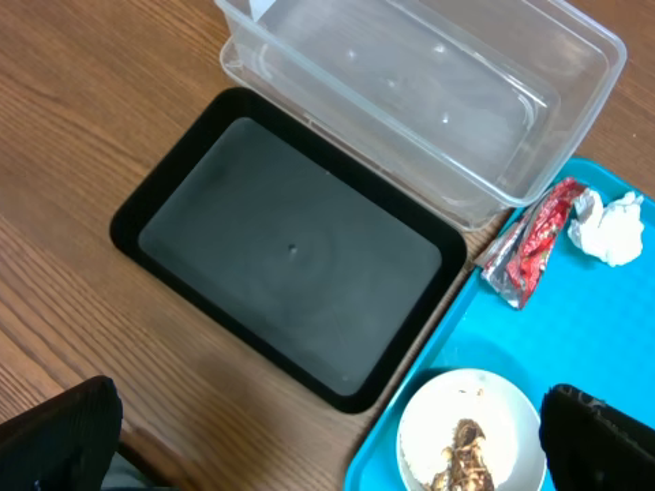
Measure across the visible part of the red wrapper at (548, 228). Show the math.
Real span ≈ 12.8 cm
Edges: (495, 288), (584, 189)
Apparent span = √((584 − 495)² + (288 − 189)²) = 133 px
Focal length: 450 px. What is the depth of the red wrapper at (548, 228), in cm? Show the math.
Distance = focal length × real span ÷ apparent span = 450 × 12.8 ÷ 133 = 43.3 cm
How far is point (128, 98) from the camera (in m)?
0.43
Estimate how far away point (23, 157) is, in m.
0.42
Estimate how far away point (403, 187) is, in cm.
43.2
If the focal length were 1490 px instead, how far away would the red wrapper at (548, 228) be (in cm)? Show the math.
Distance = focal length × real span ÷ apparent span = 1490 × 12.8 ÷ 133 = 143.4 cm
